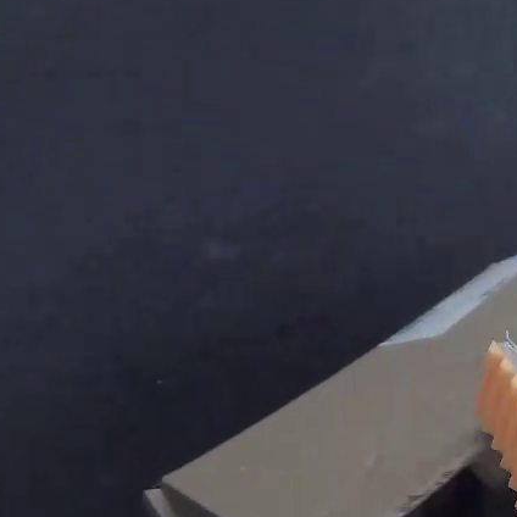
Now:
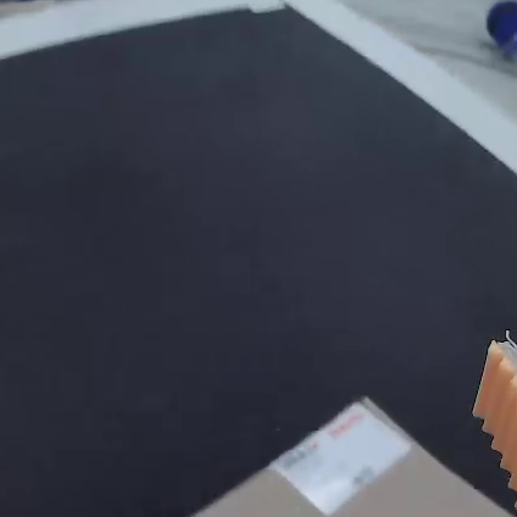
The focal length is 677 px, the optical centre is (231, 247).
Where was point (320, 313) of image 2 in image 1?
[427, 146]
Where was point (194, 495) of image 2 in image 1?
[258, 379]
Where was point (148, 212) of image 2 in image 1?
out of view
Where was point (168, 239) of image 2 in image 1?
[244, 31]
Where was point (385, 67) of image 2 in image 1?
out of view
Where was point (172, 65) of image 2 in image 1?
out of view
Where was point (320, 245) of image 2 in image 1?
[427, 63]
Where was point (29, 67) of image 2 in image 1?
out of view
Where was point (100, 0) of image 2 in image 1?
out of view
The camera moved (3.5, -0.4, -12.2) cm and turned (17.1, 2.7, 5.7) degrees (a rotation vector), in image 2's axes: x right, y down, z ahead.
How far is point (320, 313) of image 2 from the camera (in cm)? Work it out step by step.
Same point in image 1: (427, 146)
Lens distortion: too large to triangulate
Depth by eye ≈ 55.8 cm
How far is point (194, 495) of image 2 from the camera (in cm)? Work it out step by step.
Same point in image 1: (258, 379)
Lens distortion: too large to triangulate
Depth by eye ≈ 42.6 cm
